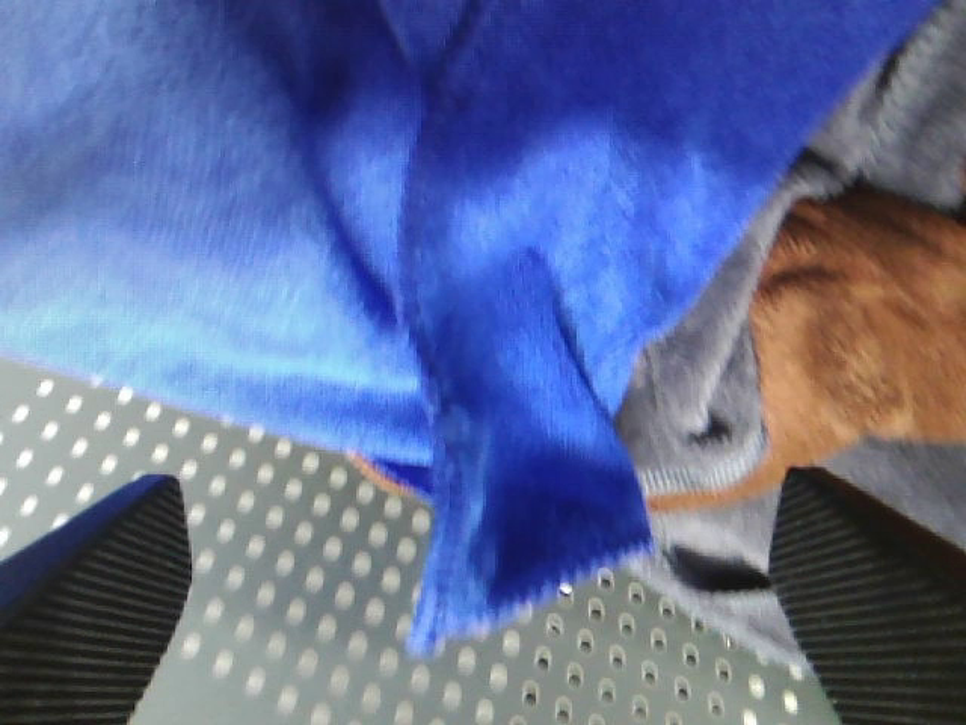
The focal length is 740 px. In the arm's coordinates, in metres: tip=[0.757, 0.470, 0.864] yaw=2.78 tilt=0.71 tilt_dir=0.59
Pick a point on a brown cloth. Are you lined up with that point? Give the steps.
Brown cloth: at (876, 348)
Where the gripper would land, going straight down: (618, 263)
Offset right in the picture ≈ 0.052 m
Offset up in the picture ≈ -0.005 m
Picture right, in the arm's axes = (cos(yaw), sin(yaw)) = (cos(2.78), sin(2.78)) = (-0.935, 0.354)
Picture up, in the arm's axes = (-sin(yaw), cos(yaw)) = (-0.354, -0.935)
Move = offset right × picture right + offset up × picture up = 0.052 × (-0.935, 0.354) + (-0.005) × (-0.354, -0.935) = (-0.047, 0.023) m
Target = tip + move = (0.757, 0.470) + (-0.047, 0.023) = (0.710, 0.493) m
Distance to move = √((-0.047)² + 0.023²) = 0.052 m
Lined up (within 0.02 m)? 0.052 ≥ 0.02, so no
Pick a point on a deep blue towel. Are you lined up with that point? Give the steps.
Deep blue towel: at (379, 227)
Where the gripper would land, going straight down: (618, 263)
Offset right in the picture ≈ -0.043 m
Offset up in the picture ≈ 0.012 m
Picture right, in the arm's axes = (cos(yaw), sin(yaw)) = (cos(2.78), sin(2.78)) = (-0.935, 0.354)
Picture up, in the arm's axes = (-sin(yaw), cos(yaw)) = (-0.354, -0.935)
Move = offset right × picture right + offset up × picture up = -0.043 × (-0.935, 0.354) + 0.012 × (-0.354, -0.935) = (0.036, -0.026) m
Target = tip + move = (0.757, 0.470) + (0.036, -0.026) = (0.793, 0.444) m
Distance to move = √(0.036² + (-0.026)²) = 0.044 m
Lined up (within 0.02 m)? 0.044 ≥ 0.02, so no
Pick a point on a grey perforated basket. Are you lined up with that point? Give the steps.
Grey perforated basket: at (304, 604)
Where the gripper would land, going straight down: (618, 263)
Offset right in the picture ≈ -0.053 m
Offset up in the picture ≈ -0.110 m
Picture right, in the arm's axes = (cos(yaw), sin(yaw)) = (cos(2.78), sin(2.78)) = (-0.935, 0.354)
Picture up, in the arm's axes = (-sin(yaw), cos(yaw)) = (-0.354, -0.935)
Move = offset right × picture right + offset up × picture up = -0.053 × (-0.935, 0.354) + (-0.110) × (-0.354, -0.935) = (0.088, 0.084) m
Target = tip + move = (0.757, 0.470) + (0.088, 0.084) = (0.845, 0.554) m
Distance to move = √(0.088² + 0.084²) = 0.122 m
Lined up (within 0.02 m)? 0.122 ≥ 0.02, so no
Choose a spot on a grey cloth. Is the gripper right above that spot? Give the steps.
Grey cloth: at (710, 408)
Where the gripper would land, going straight down: (618, 263)
Offset right in the picture ≈ 0.029 m
Offset up in the picture ≈ -0.032 m
Picture right, in the arm's axes = (cos(yaw), sin(yaw)) = (cos(2.78), sin(2.78)) = (-0.935, 0.354)
Picture up, in the arm's axes = (-sin(yaw), cos(yaw)) = (-0.354, -0.935)
Move = offset right × picture right + offset up × picture up = 0.029 × (-0.935, 0.354) + (-0.032) × (-0.354, -0.935) = (-0.016, 0.040) m
Target = tip + move = (0.757, 0.470) + (-0.016, 0.040) = (0.741, 0.510) m
Distance to move = √((-0.016)² + 0.040²) = 0.043 m
Lined up (within 0.02 m)? 0.043 ≥ 0.02, so no
